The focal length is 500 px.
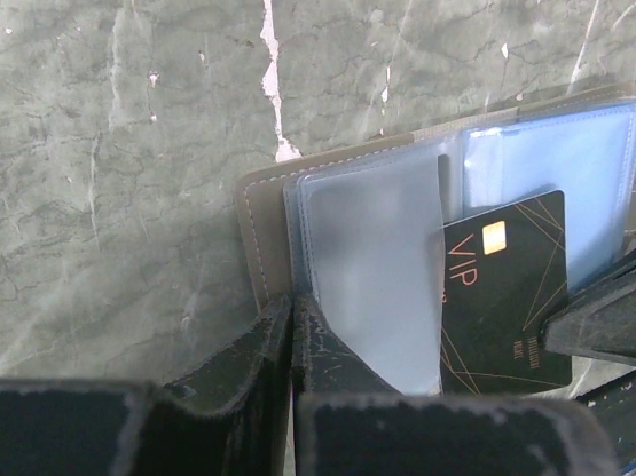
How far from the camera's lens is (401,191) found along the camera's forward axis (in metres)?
0.15

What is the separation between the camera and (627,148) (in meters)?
0.17

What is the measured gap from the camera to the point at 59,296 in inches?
4.90

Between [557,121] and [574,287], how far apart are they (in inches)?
2.62

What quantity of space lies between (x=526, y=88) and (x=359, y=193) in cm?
8.0

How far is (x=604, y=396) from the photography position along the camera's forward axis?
0.25 metres

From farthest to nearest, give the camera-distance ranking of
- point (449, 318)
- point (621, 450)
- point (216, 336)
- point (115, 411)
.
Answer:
point (621, 450) > point (449, 318) > point (216, 336) > point (115, 411)

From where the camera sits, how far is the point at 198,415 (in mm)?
41

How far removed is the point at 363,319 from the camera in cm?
15.8

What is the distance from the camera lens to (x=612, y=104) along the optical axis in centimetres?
17.2

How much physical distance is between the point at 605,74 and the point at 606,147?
39 mm

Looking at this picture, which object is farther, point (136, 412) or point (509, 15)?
point (509, 15)

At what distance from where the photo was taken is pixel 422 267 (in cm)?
16.1

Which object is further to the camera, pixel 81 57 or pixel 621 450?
pixel 621 450

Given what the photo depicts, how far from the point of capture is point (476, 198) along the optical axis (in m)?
0.17

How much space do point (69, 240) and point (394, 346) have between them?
104mm

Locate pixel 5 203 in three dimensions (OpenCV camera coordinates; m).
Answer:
(-0.073, -0.008, 0.113)

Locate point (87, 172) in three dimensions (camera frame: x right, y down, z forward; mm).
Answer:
(-56, -16, 119)

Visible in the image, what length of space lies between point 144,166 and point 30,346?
5.5cm

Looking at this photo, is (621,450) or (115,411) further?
(621,450)

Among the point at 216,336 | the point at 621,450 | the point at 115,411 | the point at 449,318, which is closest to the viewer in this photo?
the point at 115,411

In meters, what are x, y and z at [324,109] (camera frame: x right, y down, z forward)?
(0.002, -0.037, 0.143)

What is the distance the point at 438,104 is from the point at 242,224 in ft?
0.24
